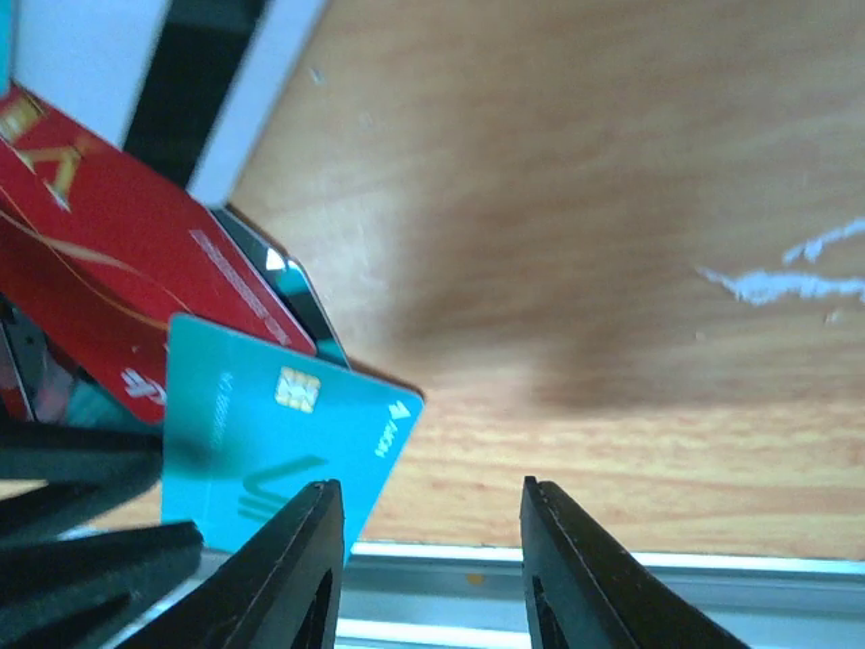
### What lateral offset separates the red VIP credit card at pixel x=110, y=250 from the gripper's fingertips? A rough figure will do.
left 0.06 m

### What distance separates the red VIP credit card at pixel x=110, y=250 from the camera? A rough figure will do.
around 0.10 m

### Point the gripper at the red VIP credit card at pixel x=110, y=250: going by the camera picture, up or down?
up

